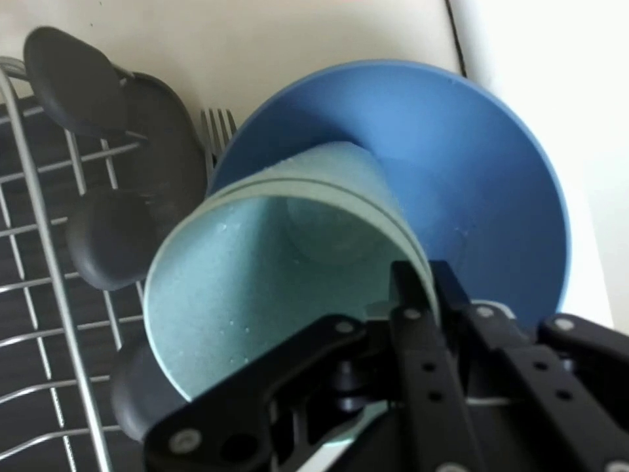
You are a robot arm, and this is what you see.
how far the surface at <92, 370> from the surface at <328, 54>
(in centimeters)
They're about 23.6cm apart.

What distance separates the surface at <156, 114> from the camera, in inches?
10.7in or so.

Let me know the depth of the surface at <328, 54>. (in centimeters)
28.0cm.

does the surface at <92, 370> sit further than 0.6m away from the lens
No

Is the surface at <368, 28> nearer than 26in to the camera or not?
Yes

